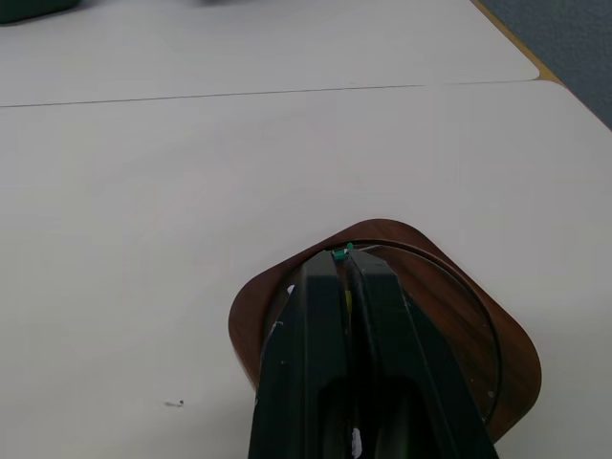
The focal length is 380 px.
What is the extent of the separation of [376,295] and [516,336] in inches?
3.82

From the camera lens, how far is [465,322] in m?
0.139

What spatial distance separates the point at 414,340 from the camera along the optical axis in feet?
0.208

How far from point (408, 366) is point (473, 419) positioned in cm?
1.1

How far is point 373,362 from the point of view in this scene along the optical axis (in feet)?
0.198

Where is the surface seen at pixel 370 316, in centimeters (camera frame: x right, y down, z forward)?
(1.2, 1.5, 6.7)

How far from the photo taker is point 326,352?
6.1 cm

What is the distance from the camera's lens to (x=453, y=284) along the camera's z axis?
149 millimetres

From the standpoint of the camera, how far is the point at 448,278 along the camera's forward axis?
151 mm

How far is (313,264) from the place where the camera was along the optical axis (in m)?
0.084

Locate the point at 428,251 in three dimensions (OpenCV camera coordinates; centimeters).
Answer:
(5.4, 0.9, 16.2)

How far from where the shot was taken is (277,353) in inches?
2.51

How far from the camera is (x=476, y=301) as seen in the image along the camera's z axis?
144 millimetres

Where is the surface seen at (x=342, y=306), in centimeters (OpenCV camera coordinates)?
(0.8, 1.4, 7.1)

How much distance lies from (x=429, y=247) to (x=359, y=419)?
0.367ft
